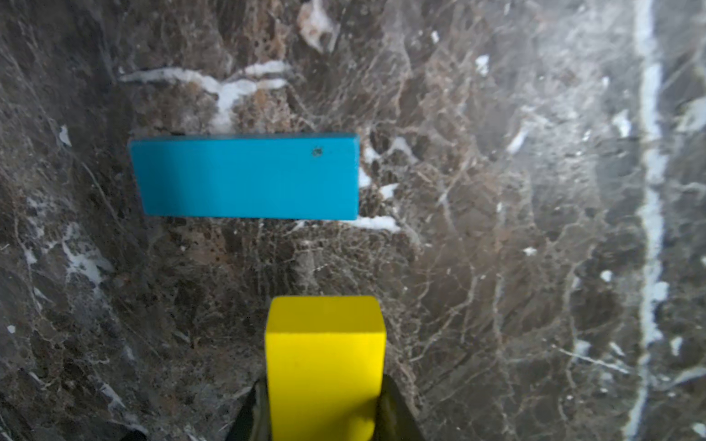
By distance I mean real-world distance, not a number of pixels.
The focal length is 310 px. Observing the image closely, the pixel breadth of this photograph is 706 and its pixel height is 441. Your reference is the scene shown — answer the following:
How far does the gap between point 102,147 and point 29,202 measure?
0.185 ft

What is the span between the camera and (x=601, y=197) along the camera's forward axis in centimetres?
12.6

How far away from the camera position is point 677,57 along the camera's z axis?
0.359 ft

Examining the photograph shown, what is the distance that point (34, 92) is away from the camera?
11.8 centimetres

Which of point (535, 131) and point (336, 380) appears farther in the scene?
point (535, 131)

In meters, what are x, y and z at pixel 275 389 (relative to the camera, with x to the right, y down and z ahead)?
(-0.021, 0.041, 0.079)

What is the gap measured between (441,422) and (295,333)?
13.6 centimetres

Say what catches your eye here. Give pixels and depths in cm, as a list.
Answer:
- yellow building block (324, 378): 8.0 cm
- cyan block (250, 177): 11.3 cm

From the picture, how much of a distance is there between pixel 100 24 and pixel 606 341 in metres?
0.24

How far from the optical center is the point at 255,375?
0.17 meters

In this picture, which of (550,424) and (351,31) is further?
(550,424)

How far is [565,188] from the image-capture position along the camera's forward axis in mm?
125

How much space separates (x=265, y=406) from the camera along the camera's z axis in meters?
0.08

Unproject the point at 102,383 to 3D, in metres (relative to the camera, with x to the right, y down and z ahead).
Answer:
(-0.160, 0.098, 0.179)

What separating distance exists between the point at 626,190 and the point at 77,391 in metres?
0.31

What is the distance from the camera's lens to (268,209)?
0.386ft

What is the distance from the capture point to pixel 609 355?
15.1cm

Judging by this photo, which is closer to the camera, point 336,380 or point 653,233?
point 336,380
